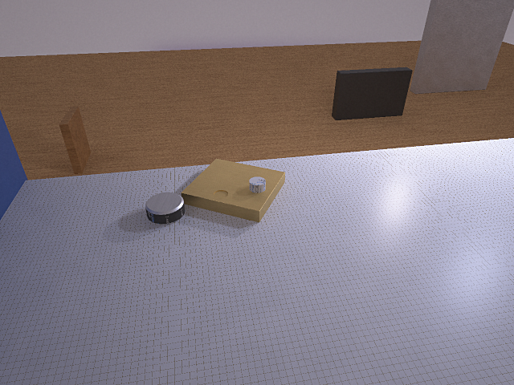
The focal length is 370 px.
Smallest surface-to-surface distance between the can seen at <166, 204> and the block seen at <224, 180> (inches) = 0.3
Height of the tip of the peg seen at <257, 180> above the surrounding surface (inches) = 0.8
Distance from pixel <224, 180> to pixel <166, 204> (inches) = 6.4
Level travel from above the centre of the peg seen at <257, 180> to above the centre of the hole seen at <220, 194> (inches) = 3.5
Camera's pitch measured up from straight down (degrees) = 57
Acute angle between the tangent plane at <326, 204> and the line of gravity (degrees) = 90
